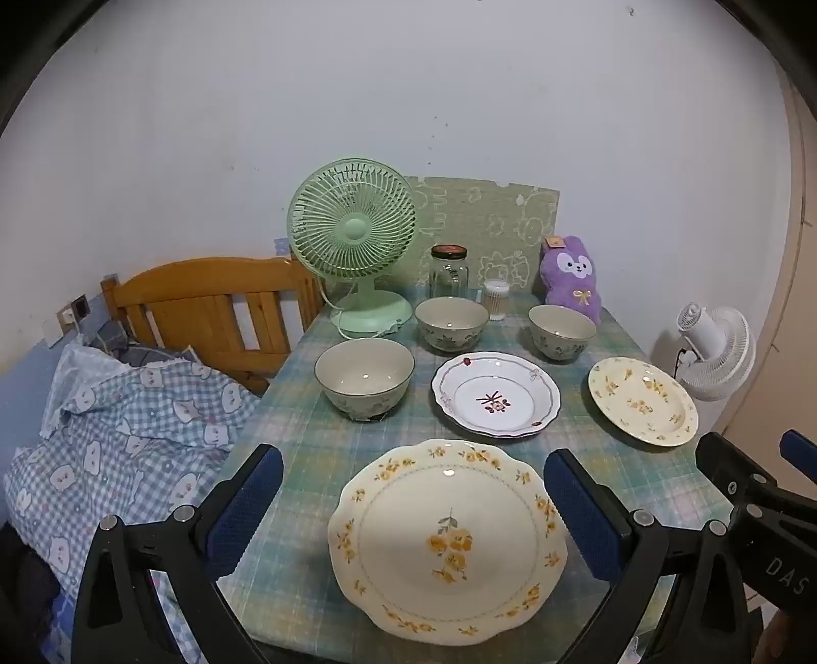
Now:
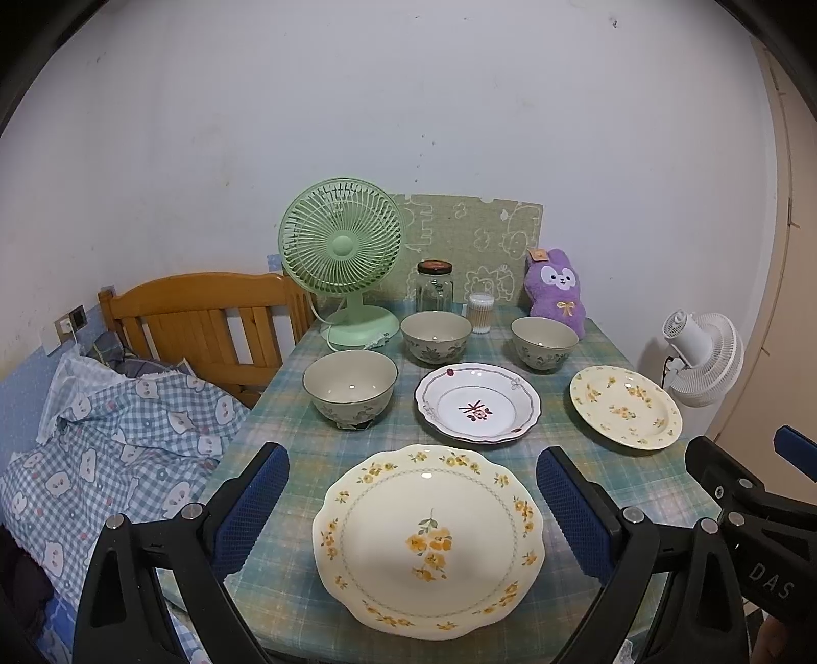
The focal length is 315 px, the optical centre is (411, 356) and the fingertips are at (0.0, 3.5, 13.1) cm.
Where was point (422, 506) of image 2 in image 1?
[441, 504]
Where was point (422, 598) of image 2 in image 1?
[443, 601]
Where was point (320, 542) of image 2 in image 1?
[336, 544]
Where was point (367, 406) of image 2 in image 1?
[383, 399]
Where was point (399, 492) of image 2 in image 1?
[417, 490]
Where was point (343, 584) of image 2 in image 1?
[362, 589]
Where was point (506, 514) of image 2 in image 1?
[528, 513]
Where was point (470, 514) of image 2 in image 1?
[490, 512]
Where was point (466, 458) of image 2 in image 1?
[487, 453]
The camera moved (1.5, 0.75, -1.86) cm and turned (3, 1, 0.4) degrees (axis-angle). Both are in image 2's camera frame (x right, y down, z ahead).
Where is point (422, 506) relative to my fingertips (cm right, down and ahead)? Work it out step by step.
Same point in image 1: (441, 504)
Lens distortion: small
With the camera's turn undone = (441, 504) rotated by (-3, -1, -0.4) degrees = (437, 524)
Shift in y = 524 - 506 = 18 px
Pixels from centre = 524 - 356 = 168 px
Depth = (focal length * move down - pixels from centre * move ahead) / shift = (315 * 0.75 - 168 * (-1.86)) / 18 = (236.25 - (-312.48)) / 18 = 548.73 / 18 = 30.5 cm
Right of the camera: about 1.1 cm
Down from the camera: about 15.9 cm
Offset = (right, down, depth) - fingertips = (1.1, 15.9, 30.5) - (0.0, 3.5, 13.1) = (1.1, 12.4, 17.4) cm
Would closing now pinch that exact spot? no
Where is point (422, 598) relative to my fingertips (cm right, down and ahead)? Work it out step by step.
Same point in image 1: (443, 601)
Lens distortion: too large to triangulate
Depth: about 21.2 cm
Right of the camera: about 0.9 cm
Down from the camera: about 20.9 cm
Offset = (right, down, depth) - fingertips = (0.9, 20.9, 21.2) - (0.0, 3.5, 13.1) = (0.9, 17.4, 8.1) cm
Would closing now pinch that exact spot? no
